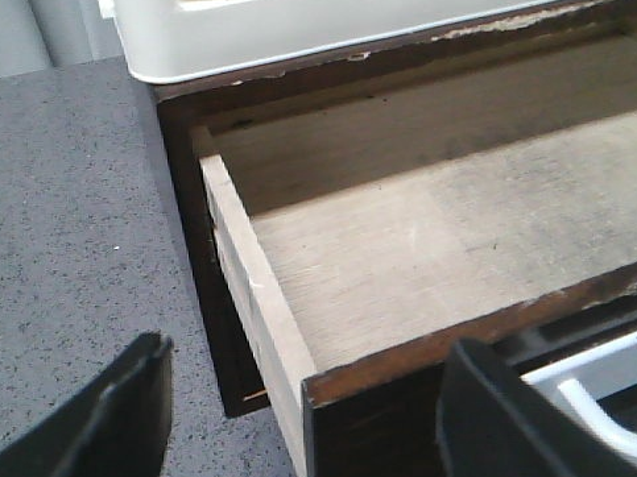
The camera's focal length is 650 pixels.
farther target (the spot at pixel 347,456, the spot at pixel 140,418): the spot at pixel 347,456
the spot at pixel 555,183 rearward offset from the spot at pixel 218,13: 0.089 m
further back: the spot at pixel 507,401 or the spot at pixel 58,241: the spot at pixel 58,241
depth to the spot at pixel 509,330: 0.181 m
